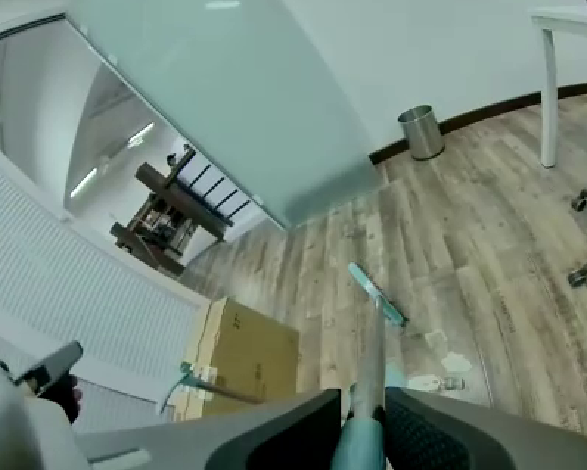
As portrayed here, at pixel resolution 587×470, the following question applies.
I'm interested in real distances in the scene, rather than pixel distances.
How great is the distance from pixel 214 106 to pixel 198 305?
3.733ft

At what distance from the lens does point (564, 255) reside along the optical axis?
0.426 m

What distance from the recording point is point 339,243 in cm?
134.4

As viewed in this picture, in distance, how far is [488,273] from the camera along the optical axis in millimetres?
619

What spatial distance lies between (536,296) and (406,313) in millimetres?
507

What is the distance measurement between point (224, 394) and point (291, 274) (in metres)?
1.122

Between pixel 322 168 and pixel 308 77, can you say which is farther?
pixel 322 168

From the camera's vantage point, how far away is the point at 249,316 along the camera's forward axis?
3.091ft

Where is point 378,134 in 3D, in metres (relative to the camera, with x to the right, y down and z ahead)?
(0.568, -0.750, 1.515)

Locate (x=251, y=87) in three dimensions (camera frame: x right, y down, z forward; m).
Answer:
(-0.276, -0.838, 1.250)

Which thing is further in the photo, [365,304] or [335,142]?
[335,142]

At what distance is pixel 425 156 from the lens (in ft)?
4.276

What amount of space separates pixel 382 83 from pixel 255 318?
1557 mm

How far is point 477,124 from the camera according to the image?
119.5 centimetres

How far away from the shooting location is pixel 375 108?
139.6cm

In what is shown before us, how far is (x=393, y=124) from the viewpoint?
1435 millimetres

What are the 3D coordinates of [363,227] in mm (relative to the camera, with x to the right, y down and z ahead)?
(408, -53, 1287)

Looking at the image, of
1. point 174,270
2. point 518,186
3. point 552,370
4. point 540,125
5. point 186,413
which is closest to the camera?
point 552,370

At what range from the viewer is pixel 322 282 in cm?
124.2

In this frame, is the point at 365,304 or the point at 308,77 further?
the point at 308,77

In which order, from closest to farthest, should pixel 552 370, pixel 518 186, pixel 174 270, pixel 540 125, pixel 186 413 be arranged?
pixel 552 370 → pixel 186 413 → pixel 518 186 → pixel 540 125 → pixel 174 270

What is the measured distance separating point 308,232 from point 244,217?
3.852ft

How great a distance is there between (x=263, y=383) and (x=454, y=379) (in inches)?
29.48
